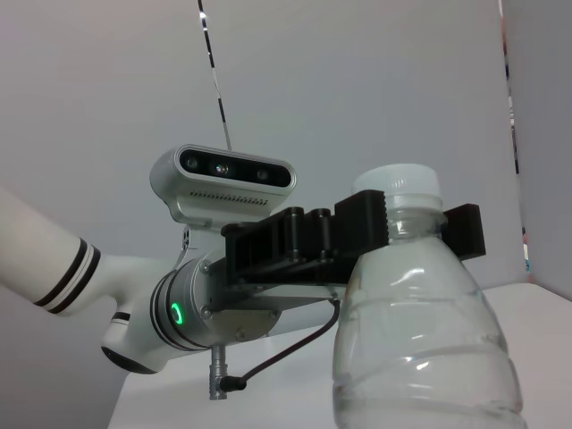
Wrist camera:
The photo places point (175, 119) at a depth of 28.8 inches.
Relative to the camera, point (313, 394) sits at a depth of 23.9 inches.
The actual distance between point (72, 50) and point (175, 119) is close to 6.0 inches.
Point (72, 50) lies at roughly 27.5 inches from the camera.
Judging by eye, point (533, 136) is 29.0 inches from the camera.
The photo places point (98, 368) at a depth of 30.3 inches.
